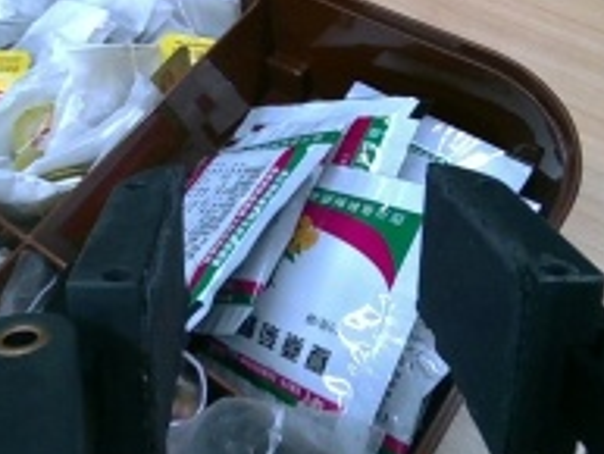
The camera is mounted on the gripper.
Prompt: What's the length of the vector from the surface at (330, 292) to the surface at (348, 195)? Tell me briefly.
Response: I get 3.1 cm.

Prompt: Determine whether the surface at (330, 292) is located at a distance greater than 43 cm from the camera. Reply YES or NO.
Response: NO

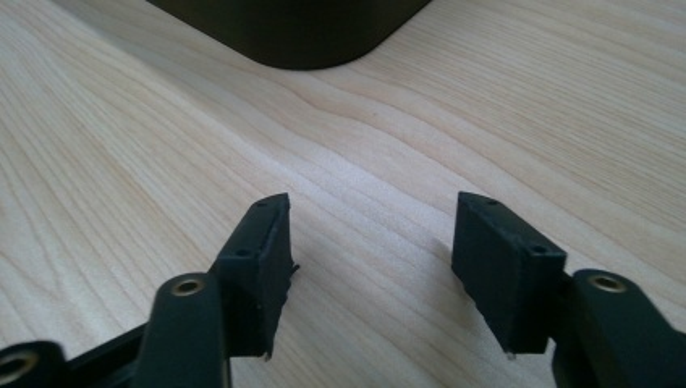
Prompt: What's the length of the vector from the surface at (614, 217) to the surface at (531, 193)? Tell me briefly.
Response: I get 2.6 cm.

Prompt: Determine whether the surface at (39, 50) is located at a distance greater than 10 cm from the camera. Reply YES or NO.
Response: YES

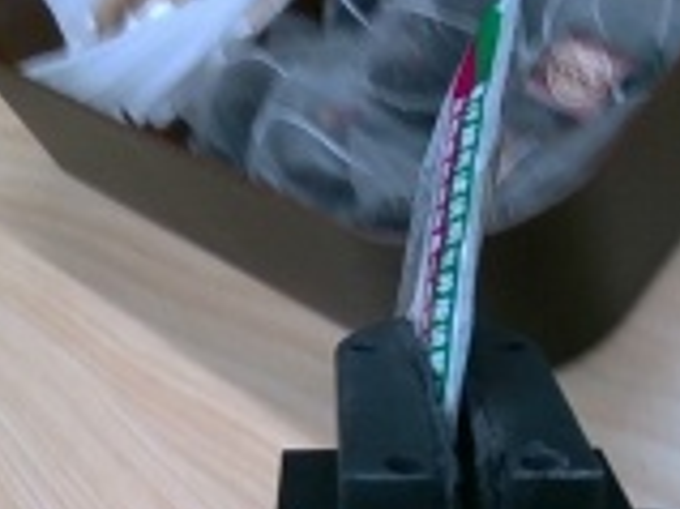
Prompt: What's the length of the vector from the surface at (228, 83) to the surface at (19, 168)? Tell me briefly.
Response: I get 14.6 cm.

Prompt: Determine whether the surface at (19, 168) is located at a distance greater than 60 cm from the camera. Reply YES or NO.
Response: NO

